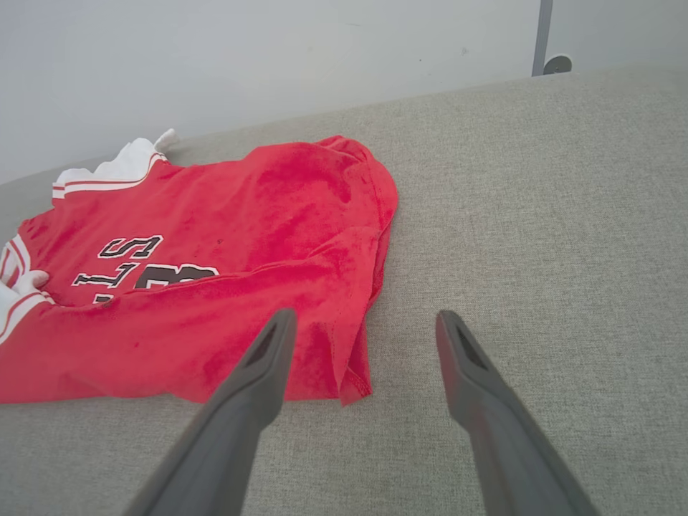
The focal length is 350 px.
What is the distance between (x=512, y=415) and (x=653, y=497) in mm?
151

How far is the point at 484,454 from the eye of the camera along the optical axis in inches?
2.81

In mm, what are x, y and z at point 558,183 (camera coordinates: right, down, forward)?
(160, -55, 252)

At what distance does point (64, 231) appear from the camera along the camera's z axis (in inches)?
14.11

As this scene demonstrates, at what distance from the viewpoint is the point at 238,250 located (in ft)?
0.902

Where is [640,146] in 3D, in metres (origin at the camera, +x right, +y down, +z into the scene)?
(0.232, -0.087, 0.258)

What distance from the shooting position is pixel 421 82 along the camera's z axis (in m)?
0.563

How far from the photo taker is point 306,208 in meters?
0.268

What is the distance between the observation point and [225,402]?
73 mm

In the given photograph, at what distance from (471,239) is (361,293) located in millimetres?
91

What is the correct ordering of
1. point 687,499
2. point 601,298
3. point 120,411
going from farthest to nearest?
point 120,411
point 601,298
point 687,499

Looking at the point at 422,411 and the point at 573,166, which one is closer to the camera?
the point at 422,411

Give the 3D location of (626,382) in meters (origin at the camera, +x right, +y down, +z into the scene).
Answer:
(0.147, 0.065, 0.173)

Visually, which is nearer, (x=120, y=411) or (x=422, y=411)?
(x=422, y=411)

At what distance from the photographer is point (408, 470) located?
0.581 ft

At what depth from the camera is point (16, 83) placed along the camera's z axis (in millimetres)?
606

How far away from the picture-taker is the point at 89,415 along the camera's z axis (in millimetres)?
244

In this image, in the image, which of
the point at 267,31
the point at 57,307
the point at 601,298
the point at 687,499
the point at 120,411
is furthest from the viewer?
the point at 267,31

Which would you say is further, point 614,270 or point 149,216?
point 149,216

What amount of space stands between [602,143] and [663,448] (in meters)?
0.223

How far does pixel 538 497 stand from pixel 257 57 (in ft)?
2.068

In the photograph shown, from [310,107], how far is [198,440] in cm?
61.6

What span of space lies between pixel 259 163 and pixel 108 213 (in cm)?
19.1
